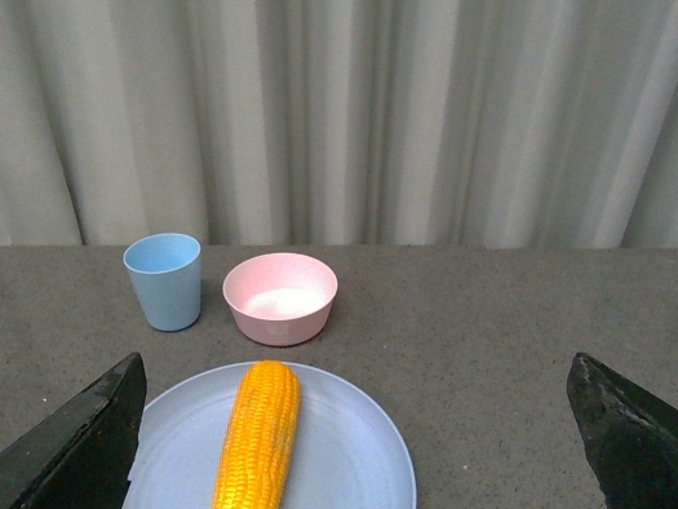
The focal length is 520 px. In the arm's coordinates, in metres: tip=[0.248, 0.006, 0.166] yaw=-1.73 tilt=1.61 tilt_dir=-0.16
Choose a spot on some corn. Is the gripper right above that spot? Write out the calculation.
Corn: pixel (257, 450)
Where the gripper would land: below the picture
Gap right in the picture: about -0.049 m
Gap up in the picture: about 0.172 m
Picture right, in the arm's axes = (cos(yaw), sin(yaw)) = (cos(-1.73), sin(-1.73)) = (-0.159, -0.987)
Picture up, in the arm's axes = (-sin(yaw), cos(yaw)) = (0.987, -0.159)
Move = gap right * picture right + gap up * picture up = -0.049 * (-0.159, -0.987) + 0.172 * (0.987, -0.159) = (0.178, 0.021) m
Goal = tip + move = (0.248, 0.006) + (0.178, 0.021) = (0.426, 0.027) m
Length of the move = sqrt(0.178^2 + 0.021^2) = 0.179 m
Lined up (within 0.02 m)? 0.179 >= 0.02, so no
